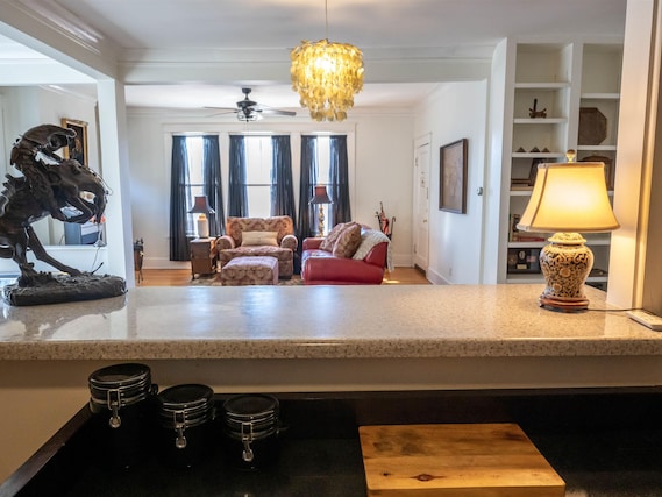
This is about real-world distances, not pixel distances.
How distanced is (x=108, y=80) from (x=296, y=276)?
12.0 ft

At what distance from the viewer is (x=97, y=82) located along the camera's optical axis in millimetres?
4203

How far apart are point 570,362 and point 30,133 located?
5.18 ft

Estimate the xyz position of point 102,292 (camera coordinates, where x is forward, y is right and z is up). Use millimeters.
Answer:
(1459, -715, -139)

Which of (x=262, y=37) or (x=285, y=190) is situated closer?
(x=262, y=37)

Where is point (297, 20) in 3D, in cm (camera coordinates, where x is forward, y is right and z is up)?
(350, -25, 170)

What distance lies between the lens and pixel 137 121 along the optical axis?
7.45 metres

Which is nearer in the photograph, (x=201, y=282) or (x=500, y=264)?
(x=500, y=264)

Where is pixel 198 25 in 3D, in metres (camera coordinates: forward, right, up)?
(3.57, -1.01, 1.71)

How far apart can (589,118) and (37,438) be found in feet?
14.6

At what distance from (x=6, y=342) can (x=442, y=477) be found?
0.98 meters

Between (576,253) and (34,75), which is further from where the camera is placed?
(34,75)

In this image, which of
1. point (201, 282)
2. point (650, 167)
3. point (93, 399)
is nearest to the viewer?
point (93, 399)

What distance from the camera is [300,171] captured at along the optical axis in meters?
7.61

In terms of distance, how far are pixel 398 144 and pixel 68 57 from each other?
205 inches

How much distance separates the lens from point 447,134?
5.79 metres

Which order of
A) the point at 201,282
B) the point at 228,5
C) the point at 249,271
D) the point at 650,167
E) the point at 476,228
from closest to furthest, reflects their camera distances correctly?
the point at 650,167
the point at 228,5
the point at 476,228
the point at 249,271
the point at 201,282

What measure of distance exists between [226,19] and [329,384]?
316 centimetres

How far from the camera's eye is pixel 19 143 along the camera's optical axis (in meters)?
1.31

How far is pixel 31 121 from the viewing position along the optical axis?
5329 mm

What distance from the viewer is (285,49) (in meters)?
4.23

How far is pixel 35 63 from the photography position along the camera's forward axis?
4.14 metres

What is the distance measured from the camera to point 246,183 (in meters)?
7.65
